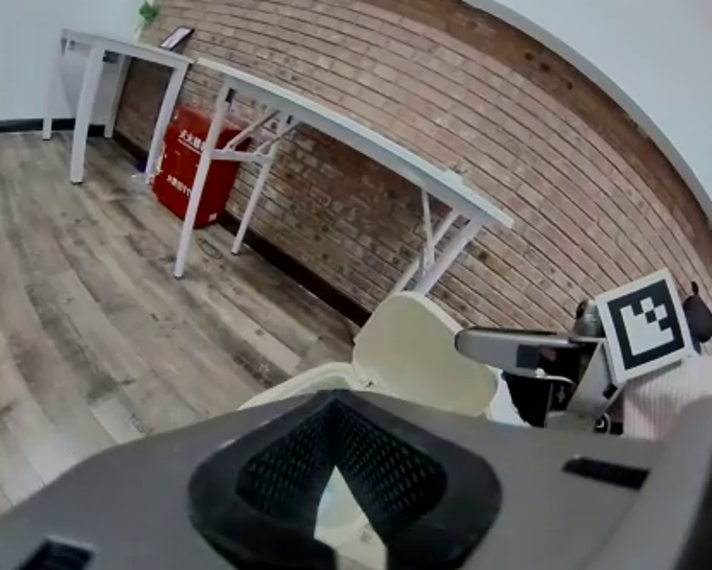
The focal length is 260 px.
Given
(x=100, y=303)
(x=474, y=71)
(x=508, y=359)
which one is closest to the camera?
(x=508, y=359)

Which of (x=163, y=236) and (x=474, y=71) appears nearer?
(x=474, y=71)

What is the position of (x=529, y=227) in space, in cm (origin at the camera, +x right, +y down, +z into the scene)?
(68.7, -21.2, 91.7)

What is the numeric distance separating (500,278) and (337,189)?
786 millimetres

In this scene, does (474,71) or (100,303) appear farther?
(474,71)

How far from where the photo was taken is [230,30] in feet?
2.84

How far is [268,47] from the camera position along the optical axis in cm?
87.5

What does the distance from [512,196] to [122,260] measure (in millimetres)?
1511

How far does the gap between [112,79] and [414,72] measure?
2067mm

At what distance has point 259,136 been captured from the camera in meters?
1.05

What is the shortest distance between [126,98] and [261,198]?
148.6cm

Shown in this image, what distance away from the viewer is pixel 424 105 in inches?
33.49

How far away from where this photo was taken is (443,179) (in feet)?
1.38

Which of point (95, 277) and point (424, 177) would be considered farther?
point (95, 277)

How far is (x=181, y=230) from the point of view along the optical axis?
3.489 ft

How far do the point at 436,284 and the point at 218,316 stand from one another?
0.88m

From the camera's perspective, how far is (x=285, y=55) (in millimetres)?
880

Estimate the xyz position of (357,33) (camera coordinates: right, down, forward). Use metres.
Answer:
(0.034, -1.028, 0.784)

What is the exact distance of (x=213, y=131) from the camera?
1.970 feet

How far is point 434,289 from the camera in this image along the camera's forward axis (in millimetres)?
1114

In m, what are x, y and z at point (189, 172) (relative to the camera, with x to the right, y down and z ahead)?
(-0.784, -0.525, 1.003)

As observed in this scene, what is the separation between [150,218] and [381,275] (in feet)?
3.75

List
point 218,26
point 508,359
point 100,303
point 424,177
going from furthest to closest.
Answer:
point 218,26, point 100,303, point 424,177, point 508,359
